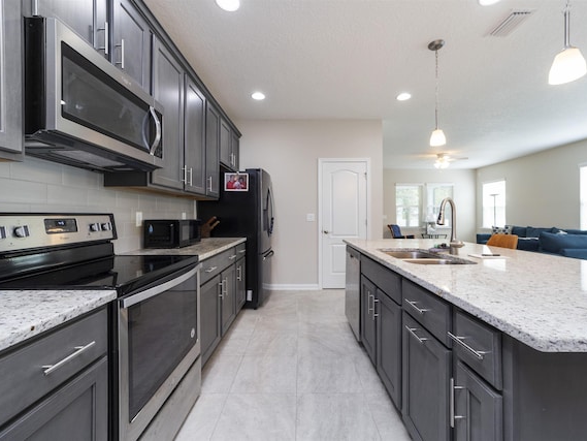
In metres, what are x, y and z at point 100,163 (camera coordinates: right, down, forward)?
(-1.07, -0.32, 1.53)

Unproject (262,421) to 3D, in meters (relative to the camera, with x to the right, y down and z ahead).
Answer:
(-0.17, 1.14, 1.51)

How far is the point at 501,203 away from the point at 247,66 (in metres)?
8.20

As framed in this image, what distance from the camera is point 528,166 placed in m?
6.57

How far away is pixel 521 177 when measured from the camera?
268 inches

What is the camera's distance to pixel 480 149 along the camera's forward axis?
604cm

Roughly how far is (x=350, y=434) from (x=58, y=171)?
211cm

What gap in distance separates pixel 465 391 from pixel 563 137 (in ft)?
22.3

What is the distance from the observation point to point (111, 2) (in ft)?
4.63

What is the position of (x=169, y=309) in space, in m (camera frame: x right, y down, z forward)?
(-0.61, 0.44, 1.35)

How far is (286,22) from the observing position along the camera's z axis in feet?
6.87

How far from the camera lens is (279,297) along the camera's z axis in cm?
376

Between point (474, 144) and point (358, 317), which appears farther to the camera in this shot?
point (474, 144)

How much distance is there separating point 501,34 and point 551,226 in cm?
610

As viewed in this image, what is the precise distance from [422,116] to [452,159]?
2636 millimetres

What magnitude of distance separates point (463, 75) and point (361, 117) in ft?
4.72

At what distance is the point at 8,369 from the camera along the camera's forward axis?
62 cm

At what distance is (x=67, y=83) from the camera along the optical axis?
104 centimetres

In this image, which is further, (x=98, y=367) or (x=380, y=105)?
(x=380, y=105)

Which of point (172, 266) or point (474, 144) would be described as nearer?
point (172, 266)

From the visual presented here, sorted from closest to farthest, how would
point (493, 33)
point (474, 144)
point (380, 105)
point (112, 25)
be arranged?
1. point (112, 25)
2. point (493, 33)
3. point (380, 105)
4. point (474, 144)

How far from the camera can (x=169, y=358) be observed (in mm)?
1345

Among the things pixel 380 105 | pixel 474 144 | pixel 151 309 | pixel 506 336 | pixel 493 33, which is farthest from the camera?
pixel 474 144
